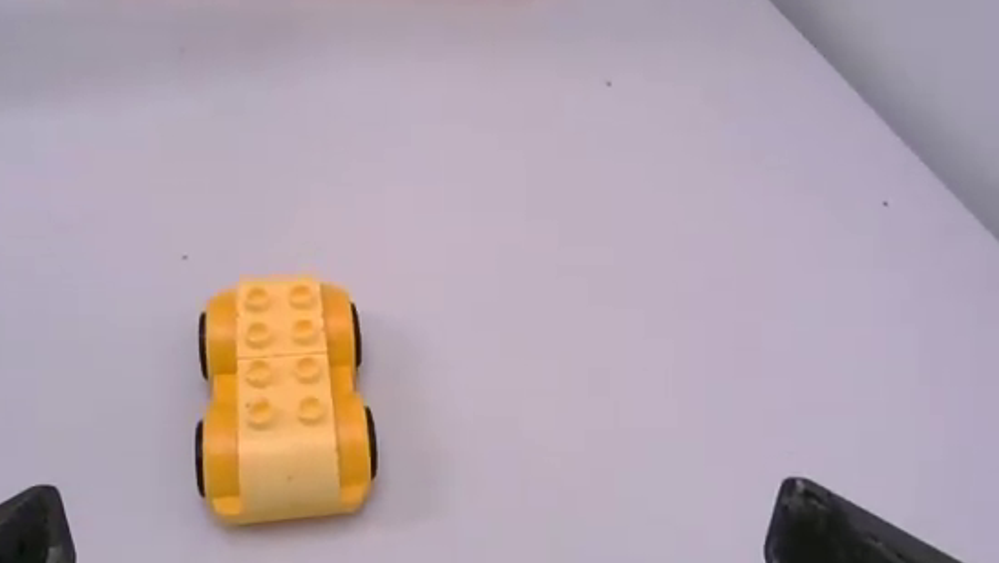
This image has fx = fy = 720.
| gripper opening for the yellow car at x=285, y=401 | 2.2 in |
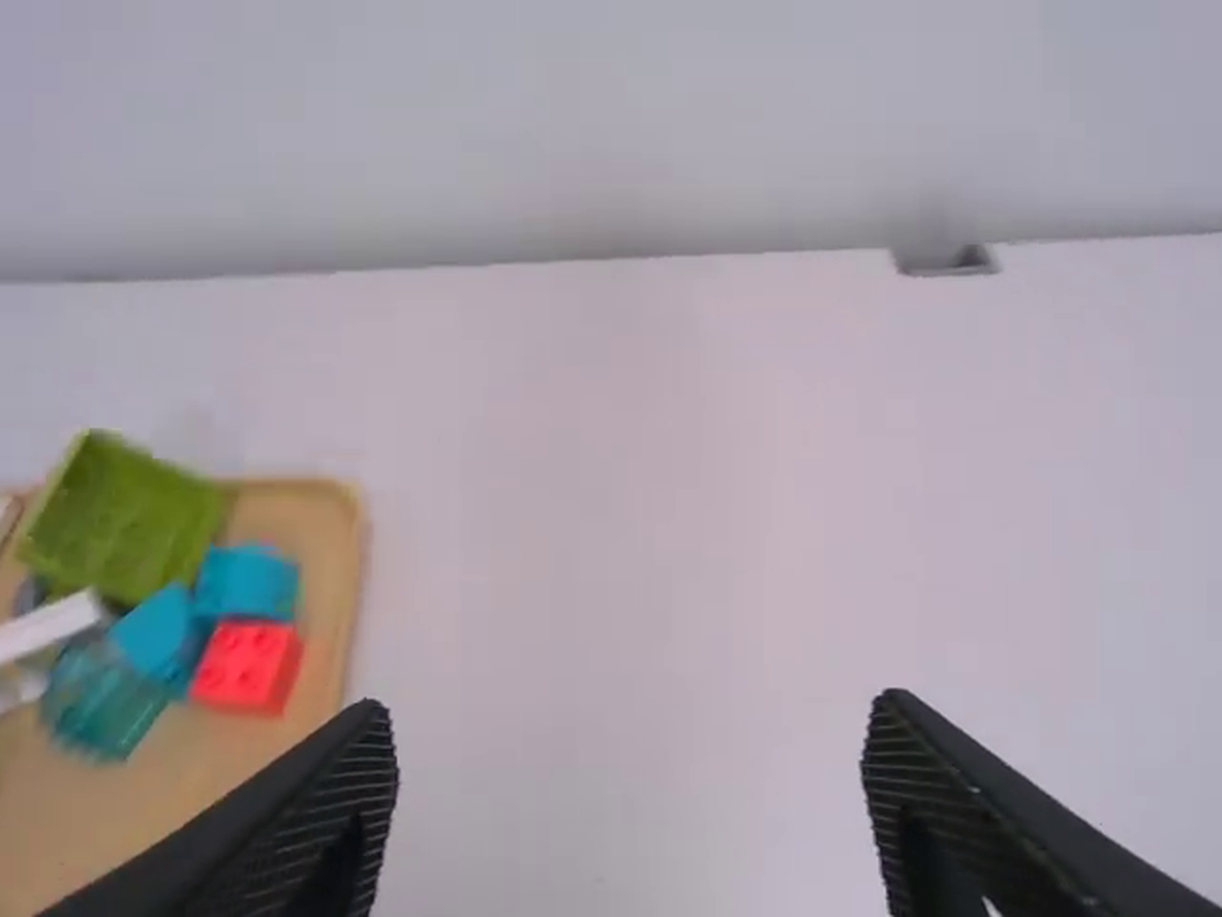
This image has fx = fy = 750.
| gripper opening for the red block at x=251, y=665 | 1.5 in |
